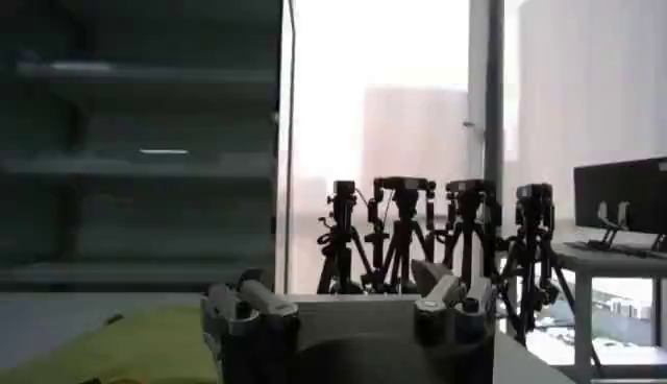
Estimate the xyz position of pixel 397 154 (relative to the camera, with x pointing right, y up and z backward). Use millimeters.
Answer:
(313, 227, -1804)

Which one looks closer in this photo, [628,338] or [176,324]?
[176,324]

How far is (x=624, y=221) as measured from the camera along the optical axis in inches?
60.63

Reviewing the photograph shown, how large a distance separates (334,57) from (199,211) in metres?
1.004

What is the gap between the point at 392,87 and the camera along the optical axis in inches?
70.86

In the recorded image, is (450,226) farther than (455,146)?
No

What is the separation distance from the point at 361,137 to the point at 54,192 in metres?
1.357

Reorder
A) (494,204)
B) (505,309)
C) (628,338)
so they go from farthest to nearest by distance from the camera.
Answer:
(628,338) → (505,309) → (494,204)

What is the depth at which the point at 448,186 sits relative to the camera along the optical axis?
1.541 m

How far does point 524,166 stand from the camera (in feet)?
6.059

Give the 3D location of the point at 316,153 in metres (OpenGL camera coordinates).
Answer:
(-0.107, 0.224, -1.741)

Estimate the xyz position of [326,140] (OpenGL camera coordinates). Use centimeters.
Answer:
(-5.5, 29.4, -174.9)

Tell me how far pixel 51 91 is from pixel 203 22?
2.164 ft

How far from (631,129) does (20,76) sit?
2.833 m

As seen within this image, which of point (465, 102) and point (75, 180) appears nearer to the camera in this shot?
point (75, 180)

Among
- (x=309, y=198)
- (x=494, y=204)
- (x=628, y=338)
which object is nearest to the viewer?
(x=494, y=204)

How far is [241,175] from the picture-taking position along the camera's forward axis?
120.3 centimetres

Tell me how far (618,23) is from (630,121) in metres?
0.548

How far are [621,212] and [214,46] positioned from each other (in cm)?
199.8

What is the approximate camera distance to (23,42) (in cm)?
121.8

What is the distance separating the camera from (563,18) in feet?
6.150

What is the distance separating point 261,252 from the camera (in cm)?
152.5

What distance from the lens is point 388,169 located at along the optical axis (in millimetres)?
1797
